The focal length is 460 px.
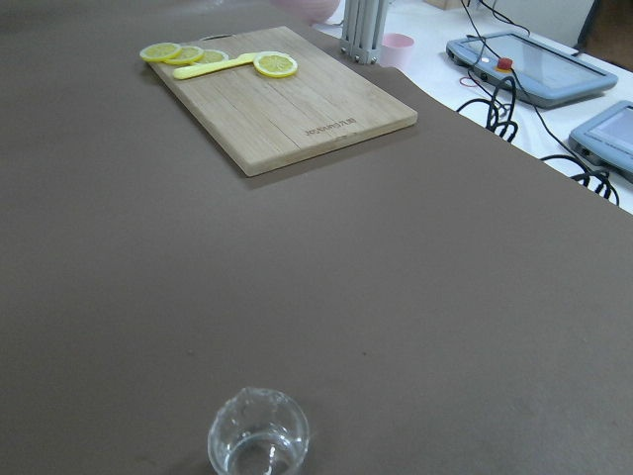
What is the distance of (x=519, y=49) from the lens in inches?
39.36

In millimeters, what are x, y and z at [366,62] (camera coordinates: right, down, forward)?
(73, -260, 685)

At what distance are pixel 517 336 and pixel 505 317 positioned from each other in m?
0.019

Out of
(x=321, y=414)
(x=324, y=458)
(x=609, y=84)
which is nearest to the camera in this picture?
(x=324, y=458)

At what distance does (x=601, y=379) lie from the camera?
331 millimetres

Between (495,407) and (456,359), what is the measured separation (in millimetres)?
40

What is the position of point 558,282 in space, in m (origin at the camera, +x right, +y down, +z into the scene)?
(0.210, 0.040, 0.399)

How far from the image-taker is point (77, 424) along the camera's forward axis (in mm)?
284

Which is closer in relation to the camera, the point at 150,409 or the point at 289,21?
the point at 150,409

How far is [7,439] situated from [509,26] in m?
1.340

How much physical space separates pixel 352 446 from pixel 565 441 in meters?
0.139

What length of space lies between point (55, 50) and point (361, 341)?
0.642 metres

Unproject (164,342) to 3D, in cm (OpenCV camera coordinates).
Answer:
(-11.1, 7.7, 33.0)

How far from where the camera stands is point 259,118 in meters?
0.535

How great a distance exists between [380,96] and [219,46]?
10.40 inches

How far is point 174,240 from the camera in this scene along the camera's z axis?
15.95 inches

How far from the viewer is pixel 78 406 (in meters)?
0.292

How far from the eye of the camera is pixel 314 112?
55.3 cm

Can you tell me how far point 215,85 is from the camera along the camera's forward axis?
588 millimetres

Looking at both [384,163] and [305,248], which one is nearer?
[305,248]

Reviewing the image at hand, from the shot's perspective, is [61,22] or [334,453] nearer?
[334,453]

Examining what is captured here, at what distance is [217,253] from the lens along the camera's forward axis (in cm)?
39.7

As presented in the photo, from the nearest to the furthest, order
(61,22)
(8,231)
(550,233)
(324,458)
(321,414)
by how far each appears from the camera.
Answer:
(324,458) < (321,414) < (8,231) < (550,233) < (61,22)
